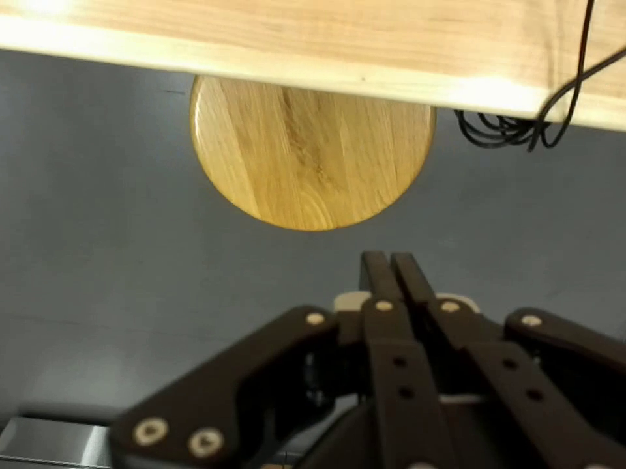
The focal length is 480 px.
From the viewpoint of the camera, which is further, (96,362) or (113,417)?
(113,417)

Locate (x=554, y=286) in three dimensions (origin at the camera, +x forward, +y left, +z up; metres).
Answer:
(1.723, -0.860, -0.187)

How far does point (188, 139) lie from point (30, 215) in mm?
638

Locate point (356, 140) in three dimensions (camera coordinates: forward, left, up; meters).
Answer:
(0.666, -0.060, 0.131)

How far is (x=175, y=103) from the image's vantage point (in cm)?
134.7

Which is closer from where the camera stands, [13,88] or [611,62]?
[611,62]

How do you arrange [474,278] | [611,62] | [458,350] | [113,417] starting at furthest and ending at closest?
[113,417], [474,278], [611,62], [458,350]

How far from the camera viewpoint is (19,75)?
1311 millimetres

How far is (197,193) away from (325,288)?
0.576 m

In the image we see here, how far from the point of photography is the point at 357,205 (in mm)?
723

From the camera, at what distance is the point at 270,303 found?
1789 millimetres

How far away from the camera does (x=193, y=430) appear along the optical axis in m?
0.084

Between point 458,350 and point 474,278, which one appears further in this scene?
point 474,278

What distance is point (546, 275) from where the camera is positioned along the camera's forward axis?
66.81 inches

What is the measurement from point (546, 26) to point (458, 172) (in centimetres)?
123.4

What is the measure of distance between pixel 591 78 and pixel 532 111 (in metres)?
0.036

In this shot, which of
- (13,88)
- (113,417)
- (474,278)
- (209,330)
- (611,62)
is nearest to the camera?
(611,62)

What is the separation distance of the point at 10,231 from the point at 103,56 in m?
1.603

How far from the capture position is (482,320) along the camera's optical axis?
123mm

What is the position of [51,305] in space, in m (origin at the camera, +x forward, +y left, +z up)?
(1.818, 1.006, -0.272)

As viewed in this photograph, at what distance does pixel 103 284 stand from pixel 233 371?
1.822m

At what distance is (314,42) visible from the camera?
0.284 meters

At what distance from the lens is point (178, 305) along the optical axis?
5.922 feet
